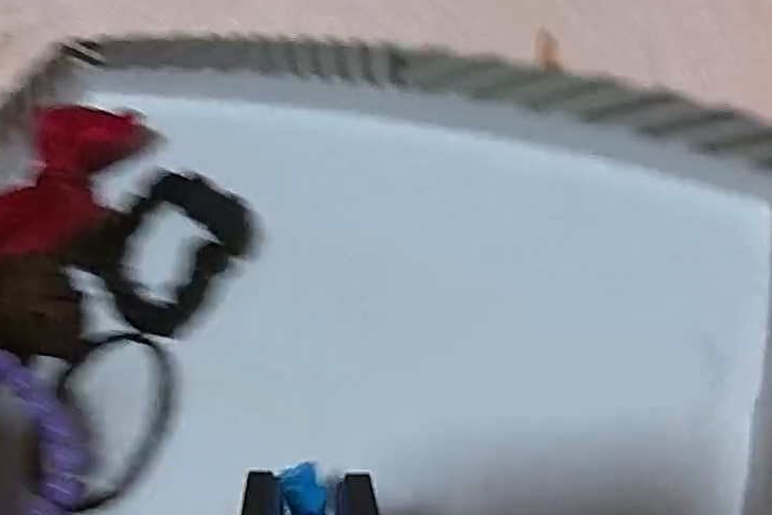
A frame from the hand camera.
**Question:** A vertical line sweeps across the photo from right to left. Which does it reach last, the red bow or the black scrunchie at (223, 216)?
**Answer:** the red bow

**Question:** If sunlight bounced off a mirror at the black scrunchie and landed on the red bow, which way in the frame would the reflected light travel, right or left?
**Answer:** left

